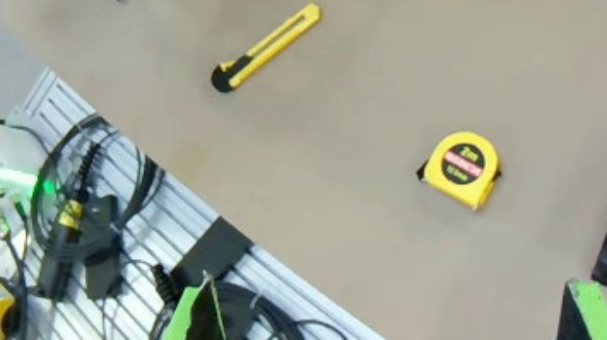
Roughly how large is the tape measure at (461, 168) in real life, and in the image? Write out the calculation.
Actual size ≈ 5.8 cm
Edge pixels: (448, 193), (480, 135)
Size in the image = √((480 - 448)² + (193 - 135)²) = 66 px
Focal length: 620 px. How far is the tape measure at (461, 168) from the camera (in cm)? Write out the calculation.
Distance from the camera = focal length · actual size / size in the image = 620 · 5.8 / 66 = 54.5 cm
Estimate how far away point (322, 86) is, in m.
0.641
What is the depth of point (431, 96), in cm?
59.5
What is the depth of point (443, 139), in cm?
57.6
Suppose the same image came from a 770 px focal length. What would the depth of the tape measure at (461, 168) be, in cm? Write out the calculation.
Distance from the camera = focal length · actual size / size in the image = 770 · 5.8 / 66 = 67.7 cm
